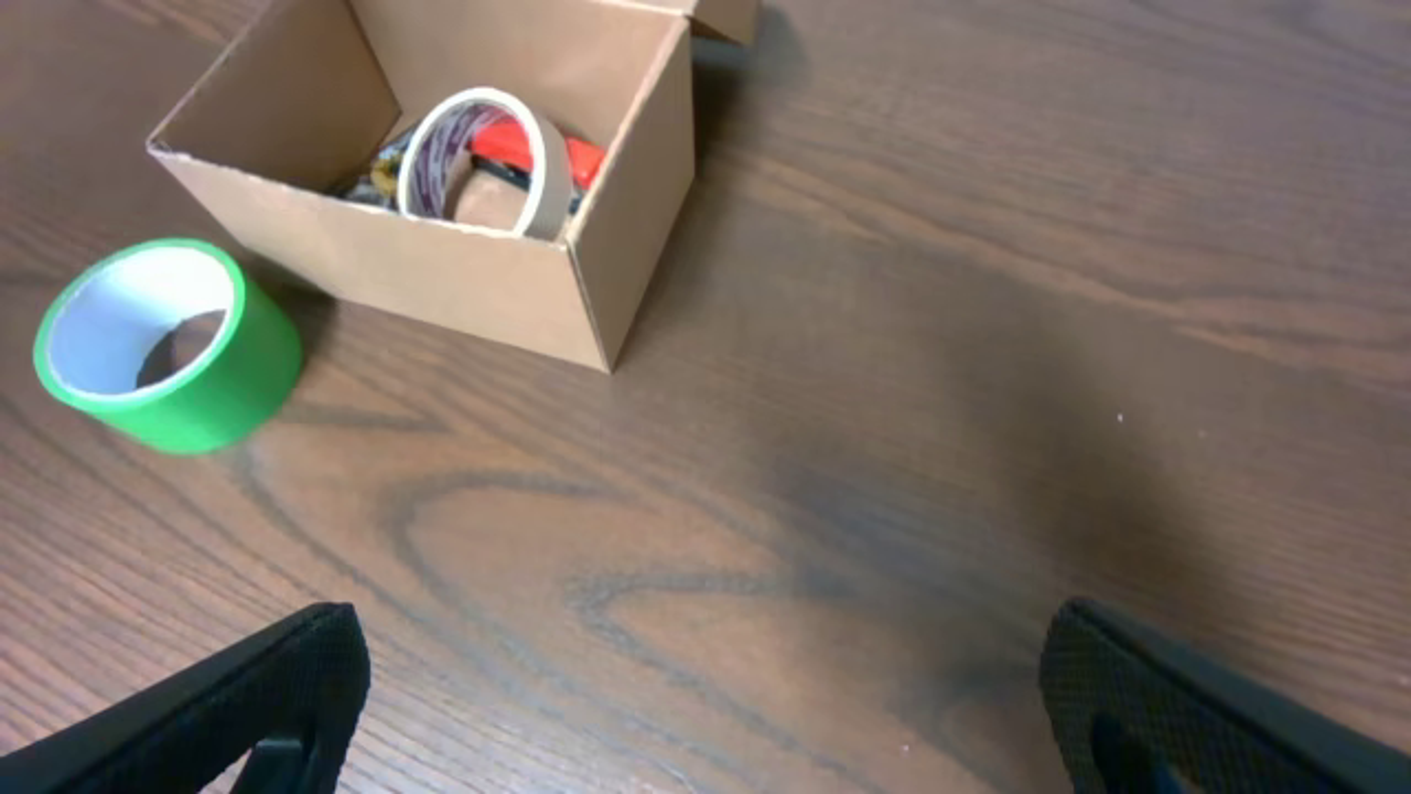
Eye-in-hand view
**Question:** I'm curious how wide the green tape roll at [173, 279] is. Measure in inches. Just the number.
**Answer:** 4.0

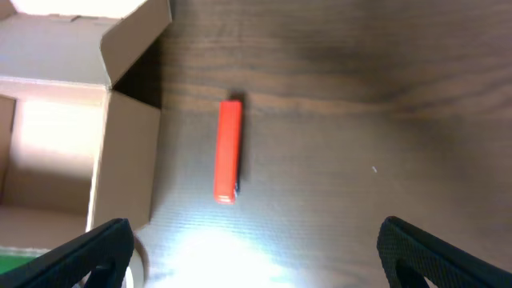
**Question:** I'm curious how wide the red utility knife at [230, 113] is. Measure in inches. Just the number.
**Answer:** 0.9

